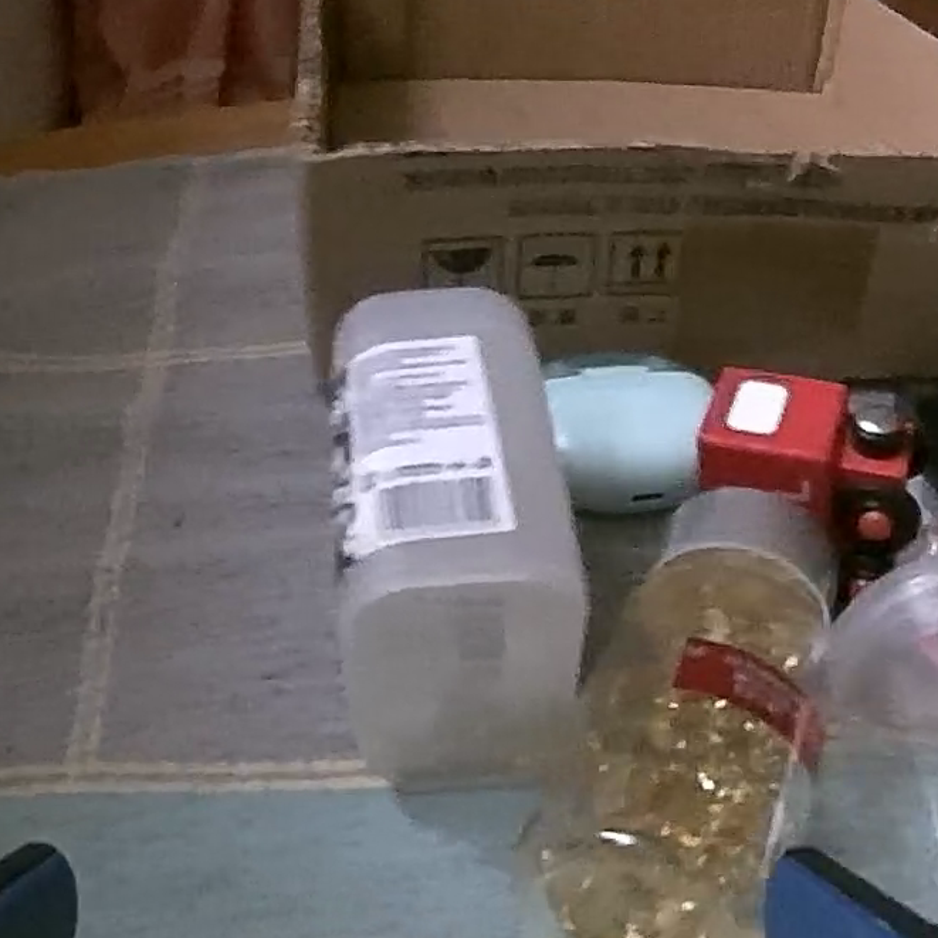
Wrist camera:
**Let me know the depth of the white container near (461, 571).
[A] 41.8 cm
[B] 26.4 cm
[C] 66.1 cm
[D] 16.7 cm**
[D] 16.7 cm

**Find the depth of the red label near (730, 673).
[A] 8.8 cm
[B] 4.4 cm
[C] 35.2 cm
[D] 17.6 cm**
[D] 17.6 cm

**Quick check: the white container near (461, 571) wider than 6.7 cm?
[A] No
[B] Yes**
[A] No

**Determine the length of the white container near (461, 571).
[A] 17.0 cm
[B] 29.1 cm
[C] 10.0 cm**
[C] 10.0 cm

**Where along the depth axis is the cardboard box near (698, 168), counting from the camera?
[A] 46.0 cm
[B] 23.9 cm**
[B] 23.9 cm

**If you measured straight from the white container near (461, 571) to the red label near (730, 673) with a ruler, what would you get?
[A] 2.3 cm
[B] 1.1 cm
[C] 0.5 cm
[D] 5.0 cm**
[D] 5.0 cm

